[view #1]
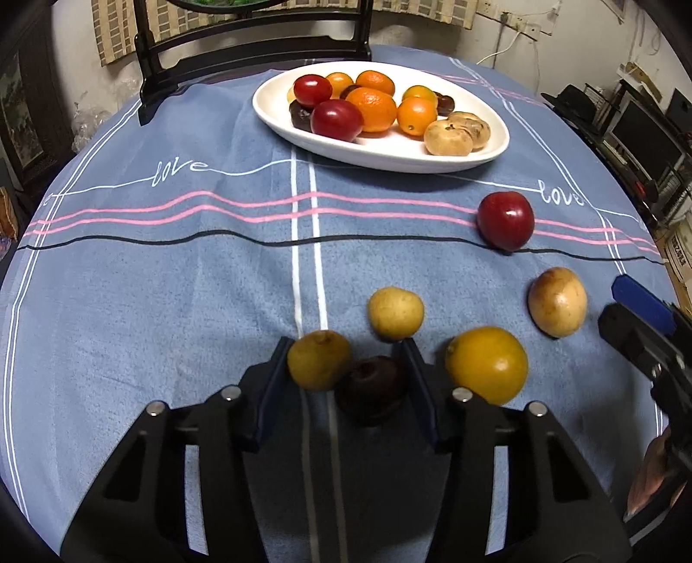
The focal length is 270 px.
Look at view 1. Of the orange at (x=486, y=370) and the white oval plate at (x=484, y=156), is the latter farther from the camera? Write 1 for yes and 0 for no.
1

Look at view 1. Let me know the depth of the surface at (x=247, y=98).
Maybe 23.9 cm.

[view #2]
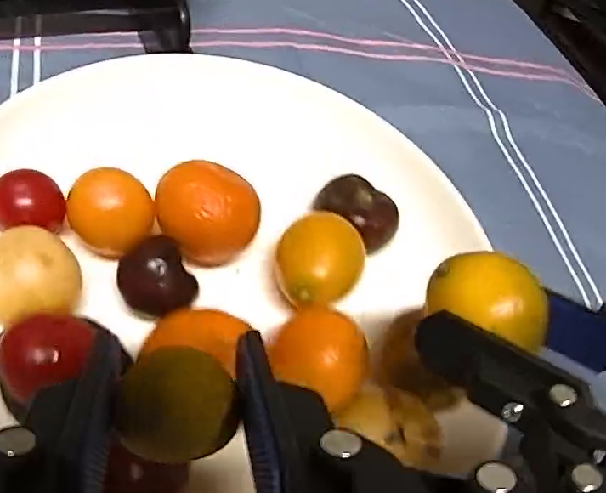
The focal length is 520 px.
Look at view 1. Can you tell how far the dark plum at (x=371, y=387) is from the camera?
I'd estimate 9.5 cm.

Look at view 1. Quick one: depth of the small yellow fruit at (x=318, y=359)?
Looks like 10.0 cm.

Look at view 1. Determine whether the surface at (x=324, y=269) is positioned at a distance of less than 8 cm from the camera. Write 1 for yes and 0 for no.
0

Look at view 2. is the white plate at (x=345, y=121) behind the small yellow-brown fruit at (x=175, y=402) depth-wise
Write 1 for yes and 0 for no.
1

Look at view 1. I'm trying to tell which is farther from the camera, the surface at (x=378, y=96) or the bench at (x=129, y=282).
That's the surface at (x=378, y=96).

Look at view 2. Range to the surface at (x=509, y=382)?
12.0 cm.

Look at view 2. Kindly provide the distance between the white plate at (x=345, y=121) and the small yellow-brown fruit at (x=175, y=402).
Somewhere around 20.3 cm.

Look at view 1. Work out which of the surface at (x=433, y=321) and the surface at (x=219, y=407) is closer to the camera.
Going with the surface at (x=219, y=407).

